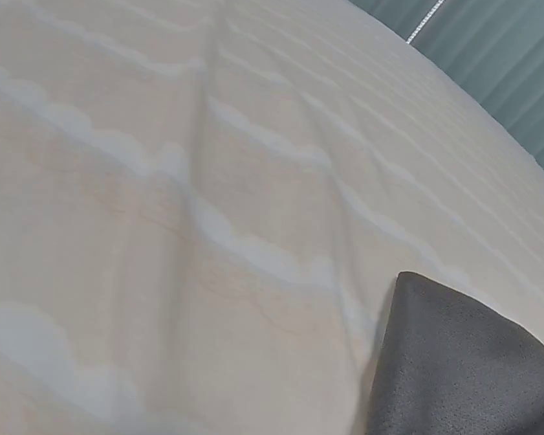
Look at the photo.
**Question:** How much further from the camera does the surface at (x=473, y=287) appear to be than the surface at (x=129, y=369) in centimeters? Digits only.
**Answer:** 10.3

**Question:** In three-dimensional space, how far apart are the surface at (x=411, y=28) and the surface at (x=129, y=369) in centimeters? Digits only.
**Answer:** 165.1

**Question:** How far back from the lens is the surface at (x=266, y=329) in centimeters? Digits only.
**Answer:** 10.5

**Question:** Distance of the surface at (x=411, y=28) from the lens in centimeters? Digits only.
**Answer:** 135.5

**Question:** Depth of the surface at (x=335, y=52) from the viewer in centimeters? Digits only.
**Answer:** 41.3

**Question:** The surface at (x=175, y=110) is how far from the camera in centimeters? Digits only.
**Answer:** 16.7

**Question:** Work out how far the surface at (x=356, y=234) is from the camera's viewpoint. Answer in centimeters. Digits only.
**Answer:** 16.4

